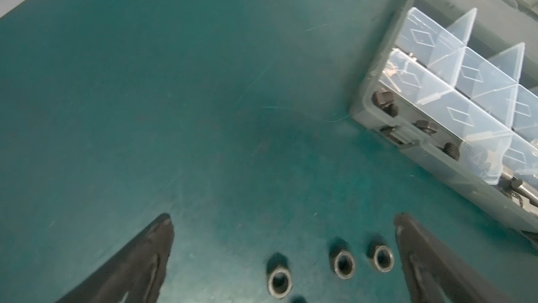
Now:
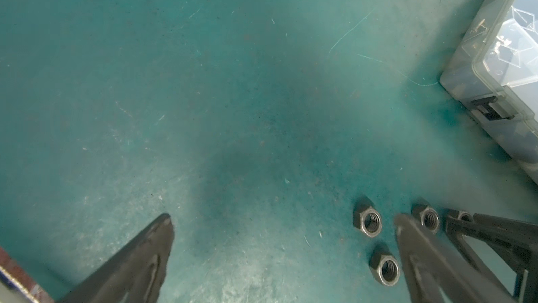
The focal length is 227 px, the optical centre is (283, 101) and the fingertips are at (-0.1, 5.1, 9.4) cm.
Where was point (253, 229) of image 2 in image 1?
out of view
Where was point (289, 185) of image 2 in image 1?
[194, 260]
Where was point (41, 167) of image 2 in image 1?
out of view
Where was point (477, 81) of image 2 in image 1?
[373, 115]
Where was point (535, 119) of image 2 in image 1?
[431, 143]
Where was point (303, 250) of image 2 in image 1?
out of view
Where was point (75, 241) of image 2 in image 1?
out of view
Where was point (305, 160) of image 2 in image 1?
[211, 229]
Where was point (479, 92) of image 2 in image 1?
[380, 123]
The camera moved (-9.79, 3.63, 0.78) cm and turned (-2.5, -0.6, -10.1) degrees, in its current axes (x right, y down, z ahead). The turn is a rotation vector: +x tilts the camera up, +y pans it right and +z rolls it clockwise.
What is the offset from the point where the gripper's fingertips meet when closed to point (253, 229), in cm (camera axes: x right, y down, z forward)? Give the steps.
Match in image 1: out of view, so can't triangulate
Depth ≈ 17.4 cm
Right of the camera ≈ -2.3 cm
Down from the camera ≈ 9.2 cm
From the fingertips = (right, down, depth) - fingertips = (-2.3, 9.2, 17.4) - (-0.1, 5.1, 9.4) = (-2.2, 4.1, 8.0) cm
Would the fingertips close on that exact spot? no
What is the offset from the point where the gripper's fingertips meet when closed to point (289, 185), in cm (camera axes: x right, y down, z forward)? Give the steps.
Match in image 1: (194, 260)
Lens distortion: small
Without the rotation = (194, 260) rotated by (2.5, 0.6, 10.1) degrees = (174, 228)
Shift in x = 174 - 289 = -115 px
Pixels from centre = 174 - 283 = -109 px
Depth = (focal length * move right - pixels from centre * move ahead) / shift = (227 * (-9.79) - (-109) * 0.78) / (-115) = (-2222.33 - (-85.02)) / (-115) = -2137.31 / (-115) = 18.6 cm
Right of the camera ≈ 0.5 cm
Down from the camera ≈ 6.4 cm
From the fingertips = (right, down, depth) - fingertips = (0.5, 6.4, 18.6) - (-0.1, 5.1, 9.4) = (0.6, 1.3, 9.2) cm
Would the fingertips close on that exact spot? no
